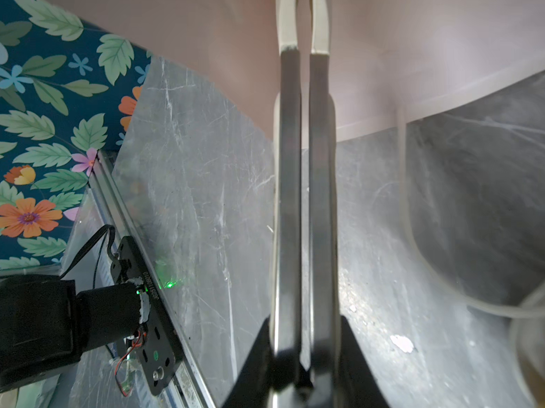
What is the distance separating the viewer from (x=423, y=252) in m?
0.139

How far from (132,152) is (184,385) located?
33.1 cm

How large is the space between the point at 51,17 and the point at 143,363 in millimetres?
474

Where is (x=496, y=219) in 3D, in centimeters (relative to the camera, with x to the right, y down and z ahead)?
(12.4, 0.8, 11.5)

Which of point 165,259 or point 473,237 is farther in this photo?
point 165,259

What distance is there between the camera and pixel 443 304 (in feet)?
0.428

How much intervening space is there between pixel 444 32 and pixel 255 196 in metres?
0.186

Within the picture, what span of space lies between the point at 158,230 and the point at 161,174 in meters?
0.074

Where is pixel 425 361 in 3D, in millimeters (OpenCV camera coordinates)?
(94, 91, 136)

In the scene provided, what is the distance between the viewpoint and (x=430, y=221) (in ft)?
0.447

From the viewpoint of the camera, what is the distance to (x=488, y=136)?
0.119 meters

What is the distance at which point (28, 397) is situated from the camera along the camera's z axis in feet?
1.690

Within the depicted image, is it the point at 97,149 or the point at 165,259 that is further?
the point at 97,149

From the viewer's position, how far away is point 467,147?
0.125 meters

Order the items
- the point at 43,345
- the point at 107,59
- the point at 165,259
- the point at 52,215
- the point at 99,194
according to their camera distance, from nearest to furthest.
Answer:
1. the point at 43,345
2. the point at 165,259
3. the point at 107,59
4. the point at 99,194
5. the point at 52,215

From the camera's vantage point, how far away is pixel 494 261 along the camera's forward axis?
115mm

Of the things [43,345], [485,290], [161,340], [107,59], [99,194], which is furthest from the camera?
[99,194]

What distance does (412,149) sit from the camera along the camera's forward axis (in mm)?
145

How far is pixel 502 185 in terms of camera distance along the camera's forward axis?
11.4 cm

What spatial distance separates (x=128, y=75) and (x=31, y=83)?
128 millimetres

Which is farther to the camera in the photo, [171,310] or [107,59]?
[107,59]

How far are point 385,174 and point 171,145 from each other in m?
0.291

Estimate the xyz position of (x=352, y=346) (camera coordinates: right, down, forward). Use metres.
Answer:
(0.026, 0.043, 0.075)
